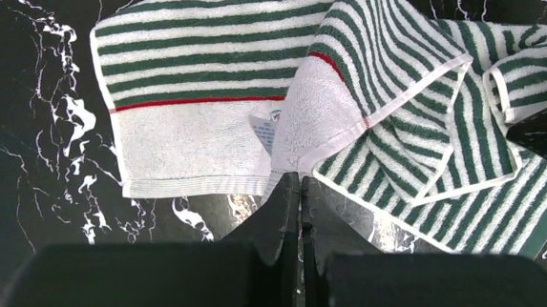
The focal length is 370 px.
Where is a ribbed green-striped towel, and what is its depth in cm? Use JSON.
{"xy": [357, 58], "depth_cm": 22.3}
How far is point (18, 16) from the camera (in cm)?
33.9
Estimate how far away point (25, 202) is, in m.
0.357
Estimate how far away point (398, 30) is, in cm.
26.7
